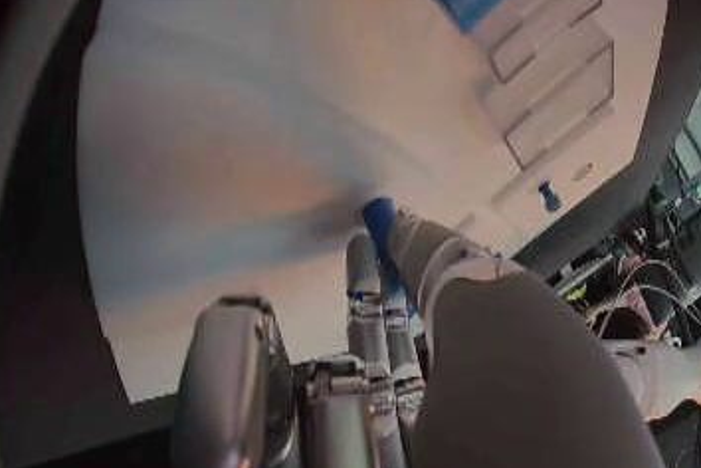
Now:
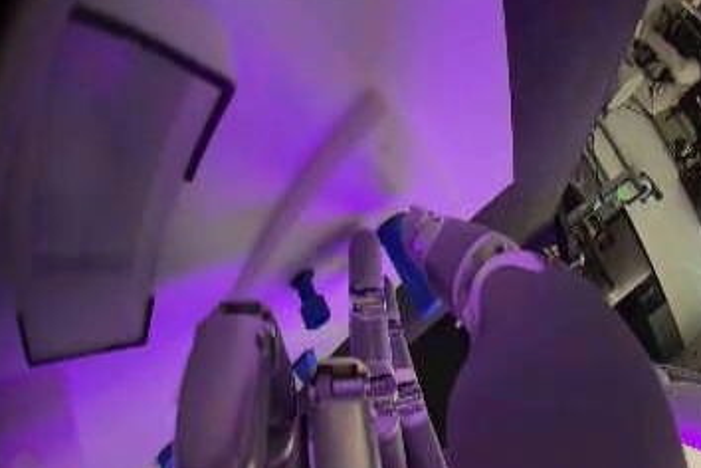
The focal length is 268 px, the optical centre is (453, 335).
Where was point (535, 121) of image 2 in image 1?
[651, 125]
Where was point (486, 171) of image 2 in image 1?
[622, 153]
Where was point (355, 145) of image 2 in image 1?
[594, 126]
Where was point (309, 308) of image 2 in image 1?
[551, 203]
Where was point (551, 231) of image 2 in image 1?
[642, 214]
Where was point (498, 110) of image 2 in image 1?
[638, 118]
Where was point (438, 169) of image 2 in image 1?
[607, 147]
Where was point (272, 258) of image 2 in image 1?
[546, 169]
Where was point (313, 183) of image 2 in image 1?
[576, 138]
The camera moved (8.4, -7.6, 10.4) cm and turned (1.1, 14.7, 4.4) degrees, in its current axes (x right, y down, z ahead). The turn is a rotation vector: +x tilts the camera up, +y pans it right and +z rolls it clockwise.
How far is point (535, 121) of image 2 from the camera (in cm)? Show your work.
Match in image 1: (651, 125)
Lens distortion: too large to triangulate
Estimated depth ≈ 15.3 cm
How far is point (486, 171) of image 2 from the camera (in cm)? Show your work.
Match in image 1: (622, 153)
Lens distortion: too large to triangulate
Estimated depth ≈ 16.7 cm
